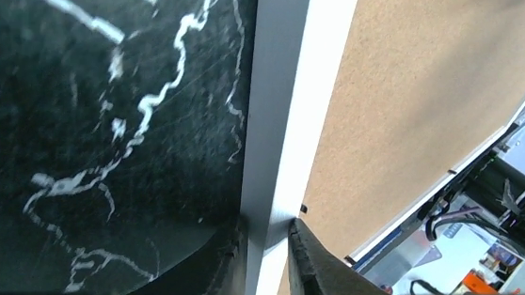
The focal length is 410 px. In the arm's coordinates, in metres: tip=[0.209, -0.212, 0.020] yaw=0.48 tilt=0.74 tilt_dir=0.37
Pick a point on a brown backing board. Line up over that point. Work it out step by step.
Brown backing board: at (466, 15)
Spot straight below the gripper: (265, 222)
Gap right in the image ~ 0.121 m
Gap up in the image ~ 0.031 m
Image right, in the arm's axes = (cos(yaw), sin(yaw)) = (cos(0.48), sin(0.48)) = (0.887, 0.462)
Image up, in the arm's axes = (-sin(yaw), cos(yaw)) = (-0.462, 0.887)
Move = gap right * image right + gap up * image up = 0.121 * (0.887, 0.462) + 0.031 * (-0.462, 0.887) = (0.093, 0.083) m
Target = tip + move = (0.209, -0.212) + (0.093, 0.083) = (0.302, -0.129) m
Distance to move = sqrt(0.093**2 + 0.083**2) = 0.125 m
Lined up before the move (within 0.02 m)? 0.125 >= 0.02, so no
